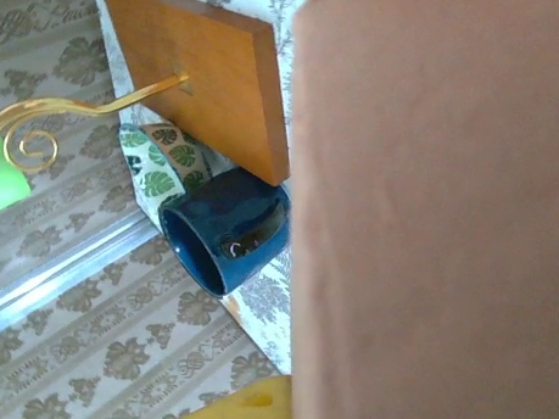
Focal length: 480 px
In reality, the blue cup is 3 in wide.
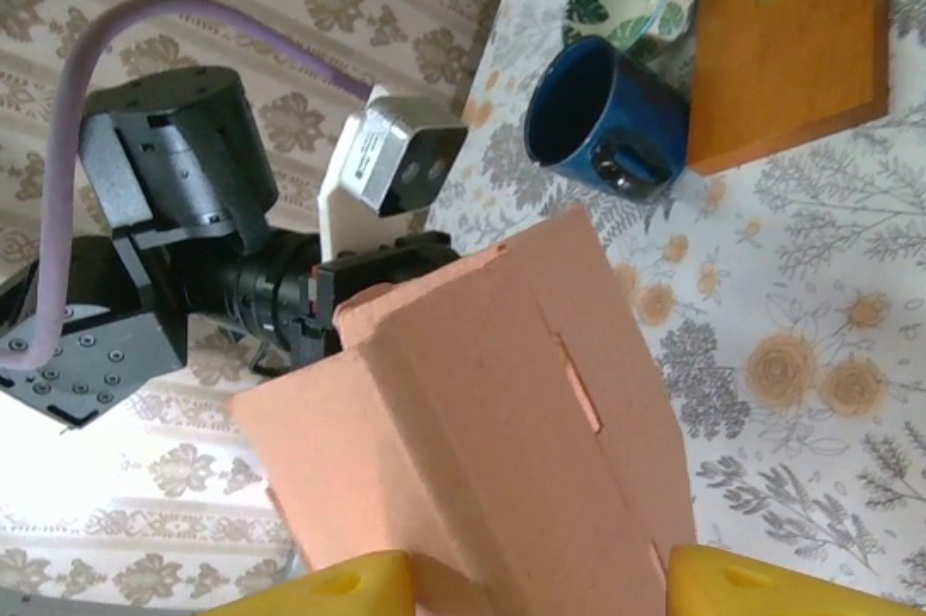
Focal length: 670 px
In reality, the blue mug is 3 in wide.
